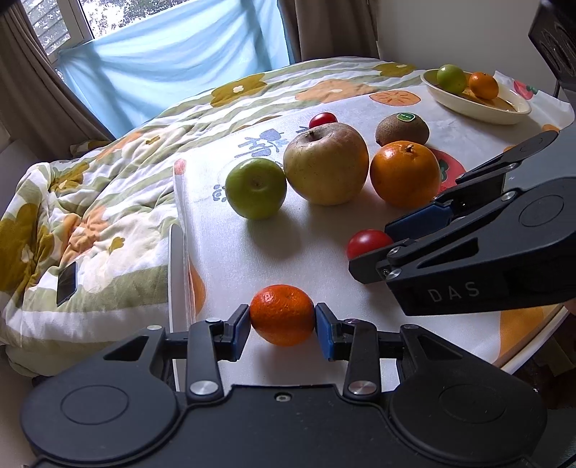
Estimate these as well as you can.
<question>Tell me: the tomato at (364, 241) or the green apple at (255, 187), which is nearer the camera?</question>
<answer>the tomato</answer>
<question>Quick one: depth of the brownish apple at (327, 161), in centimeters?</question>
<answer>18 centimeters</answer>
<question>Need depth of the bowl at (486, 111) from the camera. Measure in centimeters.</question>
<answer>24 centimeters</answer>
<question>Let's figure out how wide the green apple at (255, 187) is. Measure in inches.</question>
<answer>2 inches</answer>
